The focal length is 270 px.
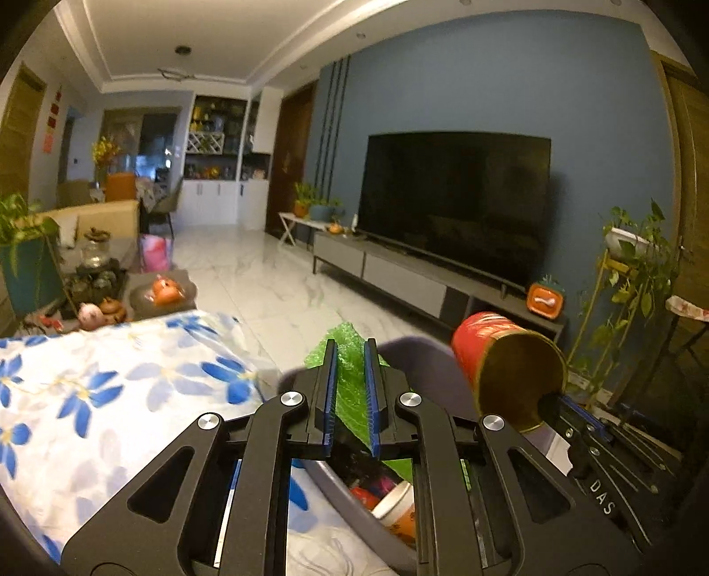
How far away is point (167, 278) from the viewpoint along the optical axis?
675 millimetres

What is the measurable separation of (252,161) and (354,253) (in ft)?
10.763

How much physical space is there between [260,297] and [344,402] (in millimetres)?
1799

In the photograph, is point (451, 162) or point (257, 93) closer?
point (451, 162)

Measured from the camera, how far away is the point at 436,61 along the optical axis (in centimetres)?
149.6

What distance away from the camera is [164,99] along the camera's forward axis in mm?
2924

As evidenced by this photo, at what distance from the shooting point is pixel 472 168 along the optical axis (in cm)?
136.9

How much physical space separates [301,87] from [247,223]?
7.758 feet

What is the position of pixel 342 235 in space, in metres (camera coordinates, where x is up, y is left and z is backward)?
(0.397, 0.073, -2.234)

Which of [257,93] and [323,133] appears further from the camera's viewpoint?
[257,93]

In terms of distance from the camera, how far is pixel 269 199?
4.146 metres

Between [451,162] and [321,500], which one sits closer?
[321,500]

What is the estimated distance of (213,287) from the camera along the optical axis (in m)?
1.852

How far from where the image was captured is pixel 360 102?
2229mm

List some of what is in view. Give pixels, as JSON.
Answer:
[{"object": "blue-flowered cloth", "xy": [111, 390]}]

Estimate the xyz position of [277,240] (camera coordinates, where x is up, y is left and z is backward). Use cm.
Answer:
(58.0, 100.2, -354.6)

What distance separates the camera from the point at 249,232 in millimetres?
3863

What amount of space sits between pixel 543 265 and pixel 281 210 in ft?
11.377
